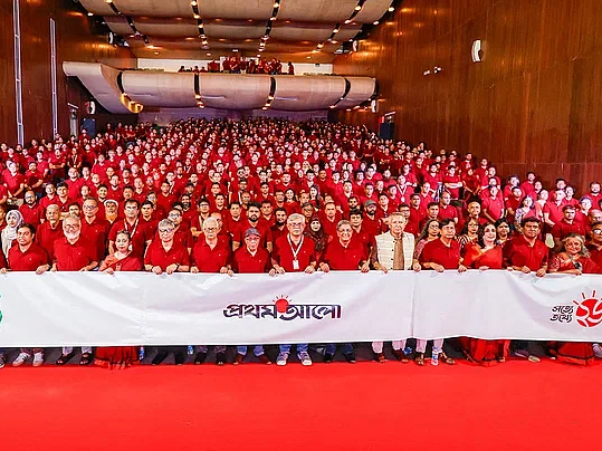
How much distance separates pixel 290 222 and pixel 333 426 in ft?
7.29

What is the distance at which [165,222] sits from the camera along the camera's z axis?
5.16 metres

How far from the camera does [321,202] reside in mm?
9338

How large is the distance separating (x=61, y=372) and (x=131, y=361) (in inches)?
28.6

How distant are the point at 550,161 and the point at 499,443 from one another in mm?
9908

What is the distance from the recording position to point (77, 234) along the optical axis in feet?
17.4

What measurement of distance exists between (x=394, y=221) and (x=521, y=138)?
9.15 meters

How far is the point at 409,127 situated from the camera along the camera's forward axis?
20692 millimetres

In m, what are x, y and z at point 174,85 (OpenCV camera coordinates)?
(-6.42, -7.12, 22.37)

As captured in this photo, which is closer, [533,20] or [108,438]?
[108,438]

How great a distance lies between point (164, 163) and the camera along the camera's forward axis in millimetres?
13055

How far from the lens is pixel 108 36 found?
2652 cm

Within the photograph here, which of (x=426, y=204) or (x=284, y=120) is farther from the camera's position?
(x=284, y=120)

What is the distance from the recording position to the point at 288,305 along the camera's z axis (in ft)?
16.9

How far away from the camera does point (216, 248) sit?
5400 millimetres

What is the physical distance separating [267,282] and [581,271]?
376 centimetres

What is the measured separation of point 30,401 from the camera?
13.5 feet

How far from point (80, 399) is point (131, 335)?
2.78 ft

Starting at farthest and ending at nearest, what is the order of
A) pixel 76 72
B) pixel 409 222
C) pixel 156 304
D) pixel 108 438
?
pixel 76 72 → pixel 409 222 → pixel 156 304 → pixel 108 438

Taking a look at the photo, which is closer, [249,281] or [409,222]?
[249,281]

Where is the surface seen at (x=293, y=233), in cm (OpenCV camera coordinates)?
(-11, 10, 548)

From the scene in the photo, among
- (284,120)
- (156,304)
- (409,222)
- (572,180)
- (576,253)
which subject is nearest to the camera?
(156,304)

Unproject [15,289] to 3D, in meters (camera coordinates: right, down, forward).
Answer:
(-3.07, 0.69, 4.64)
